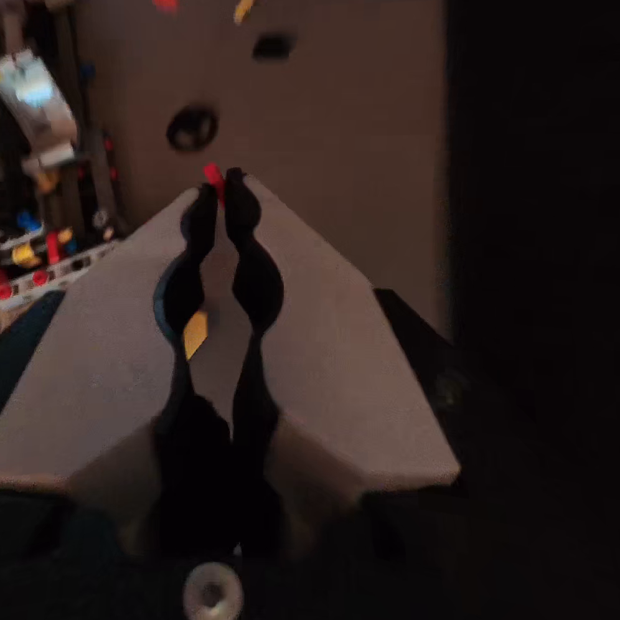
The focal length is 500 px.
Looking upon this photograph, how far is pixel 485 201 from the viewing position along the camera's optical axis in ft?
0.552

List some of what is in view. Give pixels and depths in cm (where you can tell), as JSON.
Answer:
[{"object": "small red pin", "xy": [211, 175]}, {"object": "yellow pin", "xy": [246, 5], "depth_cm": 21.6}, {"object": "black steering wheel", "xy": [191, 127], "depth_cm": 21.0}]

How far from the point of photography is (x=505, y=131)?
6.72 inches

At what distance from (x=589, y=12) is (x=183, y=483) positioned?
8.23 inches

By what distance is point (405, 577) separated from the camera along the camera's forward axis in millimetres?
58

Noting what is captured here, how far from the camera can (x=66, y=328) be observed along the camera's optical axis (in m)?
0.082

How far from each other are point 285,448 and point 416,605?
2.4 centimetres

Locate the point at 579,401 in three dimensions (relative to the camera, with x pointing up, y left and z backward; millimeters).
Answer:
(-22, -68, -151)

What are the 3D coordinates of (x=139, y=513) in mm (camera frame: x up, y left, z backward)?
(-31, 27, -79)

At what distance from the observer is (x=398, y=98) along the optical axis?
0.655 feet

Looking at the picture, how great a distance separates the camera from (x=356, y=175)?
19.6cm

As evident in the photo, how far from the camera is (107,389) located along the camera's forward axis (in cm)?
7.4

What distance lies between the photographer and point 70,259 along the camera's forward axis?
0.578ft
